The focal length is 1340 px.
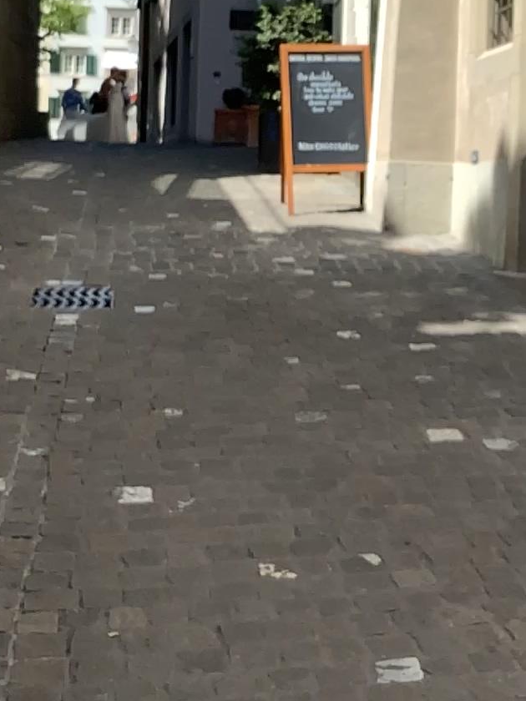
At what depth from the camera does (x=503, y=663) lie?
280 cm

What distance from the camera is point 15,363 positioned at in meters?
4.96

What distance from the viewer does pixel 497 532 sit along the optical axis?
349cm

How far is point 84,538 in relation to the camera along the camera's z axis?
3426 mm

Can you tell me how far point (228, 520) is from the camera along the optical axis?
3.57 metres
